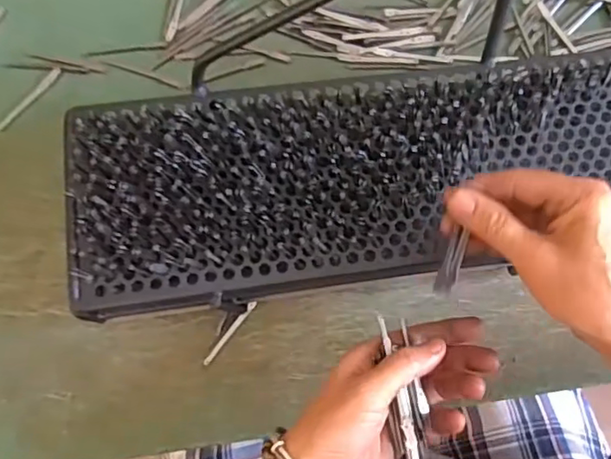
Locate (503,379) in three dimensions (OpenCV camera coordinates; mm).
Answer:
(157, 119, 423)

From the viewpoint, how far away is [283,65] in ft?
1.68

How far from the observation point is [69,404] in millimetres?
473

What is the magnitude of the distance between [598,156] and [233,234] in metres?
0.26

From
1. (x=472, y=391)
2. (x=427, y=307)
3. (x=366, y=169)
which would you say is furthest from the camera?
(x=427, y=307)

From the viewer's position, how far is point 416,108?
39.8cm

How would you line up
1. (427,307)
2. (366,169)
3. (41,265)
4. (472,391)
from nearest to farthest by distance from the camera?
(472,391) < (366,169) < (427,307) < (41,265)

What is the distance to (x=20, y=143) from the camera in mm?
532

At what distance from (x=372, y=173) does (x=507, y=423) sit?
0.791ft

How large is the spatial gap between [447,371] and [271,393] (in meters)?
0.15

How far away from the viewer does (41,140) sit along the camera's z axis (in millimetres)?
530

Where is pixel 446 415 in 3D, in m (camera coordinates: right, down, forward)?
(0.085, 0.110, 0.322)

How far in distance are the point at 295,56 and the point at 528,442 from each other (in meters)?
0.38

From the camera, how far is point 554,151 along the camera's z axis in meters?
0.39

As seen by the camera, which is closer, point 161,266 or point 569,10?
point 161,266

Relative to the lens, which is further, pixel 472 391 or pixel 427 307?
pixel 427 307

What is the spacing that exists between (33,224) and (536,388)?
1.367ft

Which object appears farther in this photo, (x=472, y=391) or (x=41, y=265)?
(x=41, y=265)

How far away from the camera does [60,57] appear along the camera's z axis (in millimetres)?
541

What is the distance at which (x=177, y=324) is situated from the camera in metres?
0.47

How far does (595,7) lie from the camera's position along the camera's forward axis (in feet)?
1.57

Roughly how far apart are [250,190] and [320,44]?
0.579ft

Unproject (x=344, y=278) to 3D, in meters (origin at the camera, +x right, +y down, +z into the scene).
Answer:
(0.031, 0.035, 0.399)
